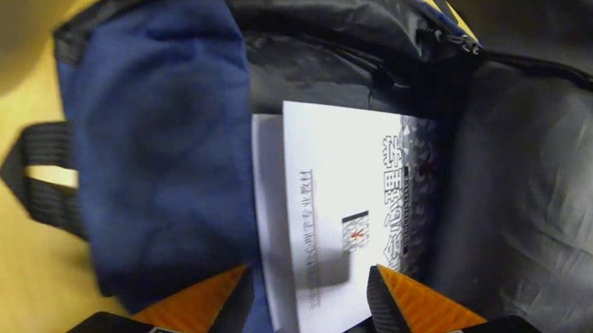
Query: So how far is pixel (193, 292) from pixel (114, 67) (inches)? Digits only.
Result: 4.8
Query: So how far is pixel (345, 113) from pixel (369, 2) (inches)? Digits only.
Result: 3.3
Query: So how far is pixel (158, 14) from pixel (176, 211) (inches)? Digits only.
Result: 4.4
